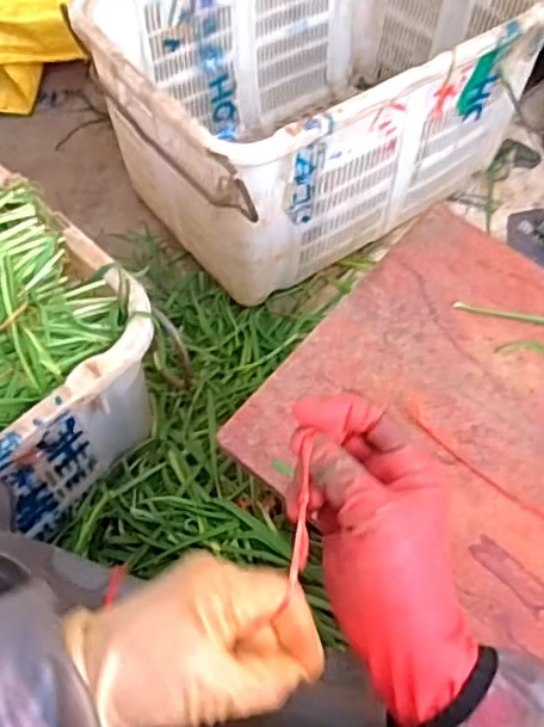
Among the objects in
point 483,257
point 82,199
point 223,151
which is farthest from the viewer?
point 82,199

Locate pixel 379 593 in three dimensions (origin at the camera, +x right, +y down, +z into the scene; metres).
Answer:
(0.051, 0.109, 0.315)

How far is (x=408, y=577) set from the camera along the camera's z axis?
1.047ft

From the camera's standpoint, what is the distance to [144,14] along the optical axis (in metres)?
1.145

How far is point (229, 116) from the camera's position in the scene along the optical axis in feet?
4.488

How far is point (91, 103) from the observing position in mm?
1453

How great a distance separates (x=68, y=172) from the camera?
52.67 inches

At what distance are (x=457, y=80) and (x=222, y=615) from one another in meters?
0.953

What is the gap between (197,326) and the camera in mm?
1135

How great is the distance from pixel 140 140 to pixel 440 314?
0.620 m

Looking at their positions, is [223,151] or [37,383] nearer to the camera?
[37,383]

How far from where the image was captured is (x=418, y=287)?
0.713 metres

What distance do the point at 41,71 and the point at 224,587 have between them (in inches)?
55.28

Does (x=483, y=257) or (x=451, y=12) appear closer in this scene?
(x=483, y=257)

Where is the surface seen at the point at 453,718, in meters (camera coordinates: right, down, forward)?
(0.083, 0.162, 0.303)

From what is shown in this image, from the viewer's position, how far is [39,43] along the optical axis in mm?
1339

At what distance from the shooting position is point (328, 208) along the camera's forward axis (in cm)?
105.8

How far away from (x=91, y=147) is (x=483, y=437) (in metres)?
1.064

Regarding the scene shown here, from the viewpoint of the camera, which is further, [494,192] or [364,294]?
[494,192]

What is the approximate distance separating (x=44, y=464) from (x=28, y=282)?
0.188m

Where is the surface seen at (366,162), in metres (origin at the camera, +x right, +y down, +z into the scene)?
(0.144, -0.304, 1.041)

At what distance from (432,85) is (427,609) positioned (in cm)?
86.3

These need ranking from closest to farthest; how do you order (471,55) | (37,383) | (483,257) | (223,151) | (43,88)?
(37,383) < (483,257) < (223,151) < (471,55) < (43,88)
